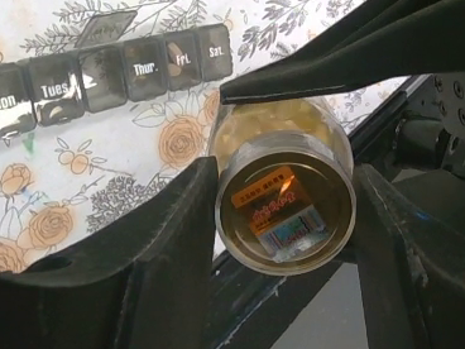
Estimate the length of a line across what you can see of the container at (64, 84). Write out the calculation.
Real span: about 3.9 cm
Edges: (58, 53), (71, 120)
Span in pixels = sqrt((71 - 58)^2 + (120 - 53)^2) = 68 px
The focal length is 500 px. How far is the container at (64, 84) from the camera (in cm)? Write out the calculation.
Distance from the camera = focal length * real span / span in pixels = 500 * 3.9 / 68 = 28.7 cm
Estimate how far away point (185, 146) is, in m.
0.38
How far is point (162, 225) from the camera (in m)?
0.09
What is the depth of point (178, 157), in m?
0.38
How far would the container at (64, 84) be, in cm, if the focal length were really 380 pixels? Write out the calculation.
Distance from the camera = focal length * real span / span in pixels = 380 * 3.9 / 68 = 21.8 cm
